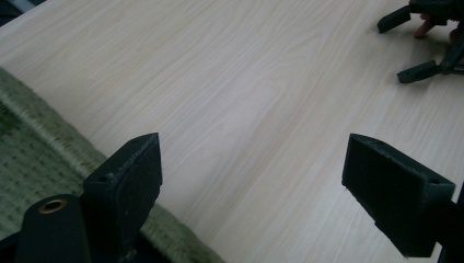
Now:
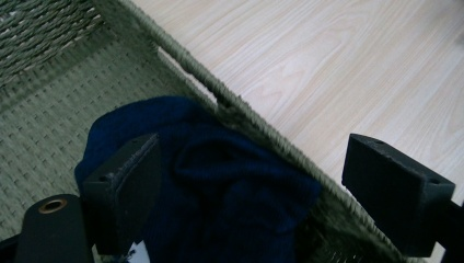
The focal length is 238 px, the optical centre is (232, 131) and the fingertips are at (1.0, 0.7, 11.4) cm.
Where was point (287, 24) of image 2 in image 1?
[225, 77]
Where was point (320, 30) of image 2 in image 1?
[258, 80]
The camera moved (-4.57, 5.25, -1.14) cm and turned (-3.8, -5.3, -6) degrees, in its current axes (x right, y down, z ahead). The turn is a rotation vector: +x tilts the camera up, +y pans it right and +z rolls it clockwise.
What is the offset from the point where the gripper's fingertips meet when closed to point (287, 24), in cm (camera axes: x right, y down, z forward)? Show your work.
In image 1: (225, 77)
Lens distortion: small
Corrected for the turn = (225, 77) rotated by (3.8, 5.3, 6) degrees = (254, 61)
Shift in y = 61 − 24 = 37 px
Pixels from centre = 61 − 131 = -70 px
Depth = (focal length × move down − pixels from centre × move ahead) / shift = (238 × 5.25 − (-70) × (-1.14)) / 37 = (1249.5 − 79.8) / 37 = 1169.7 / 37 = 31.6 cm
Right of the camera = (x − centre x) × depth / focal length = (287 − 232) × 31.6 / 238 = 7.3 cm
Down from the camera = (y − centre y) × depth / focal length = (24 − 131) × 31.6 / 238 = -14.2 cm
Offset = (right, down, depth) − fingertips = (7.3, -14.2, 31.6) − (1.0, 0.7, 11.4) = (6.3, -14.9, 20.2) cm
Would closing now pinch that exact spot? no
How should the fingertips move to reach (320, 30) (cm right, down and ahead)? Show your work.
In image 1: (258, 80)
Lens distortion: small
Corrected for the turn = (258, 80) rotated by (3.8, 5.3, 6) degrees = (287, 67)
Shift in y = 67 − 30 = 37 px
Pixels from centre = 67 − 131 = -64 px
Depth = (focal length × move down − pixels from centre × move ahead) / shift = (238 × 5.25 − (-64) × (-1.14)) / 37 = (1249.5 − 72.96) / 37 = 1176.54 / 37 = 31.8 cm
Right of the camera ≈ 11.9 cm
Down from the camera ≈ -13.7 cm
Offset = (right, down, depth) − fingertips = (11.9, -13.7, 31.8) − (1.0, 0.7, 11.4) = (10.9, -14.4, 20.4) cm
Would closing now pinch that exact spot? no
